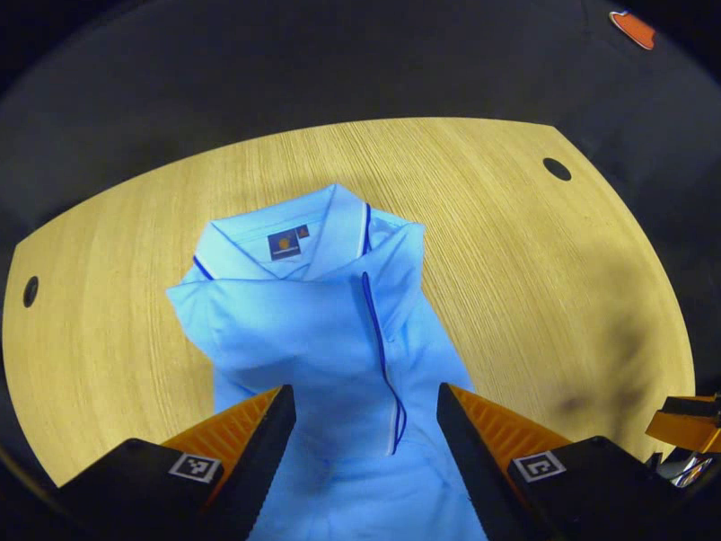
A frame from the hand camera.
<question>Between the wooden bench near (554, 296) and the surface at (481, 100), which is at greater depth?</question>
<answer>The surface at (481, 100)</answer>
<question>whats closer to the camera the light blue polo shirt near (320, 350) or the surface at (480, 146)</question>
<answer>The light blue polo shirt near (320, 350)</answer>
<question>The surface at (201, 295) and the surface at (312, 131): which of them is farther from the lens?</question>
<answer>The surface at (312, 131)</answer>
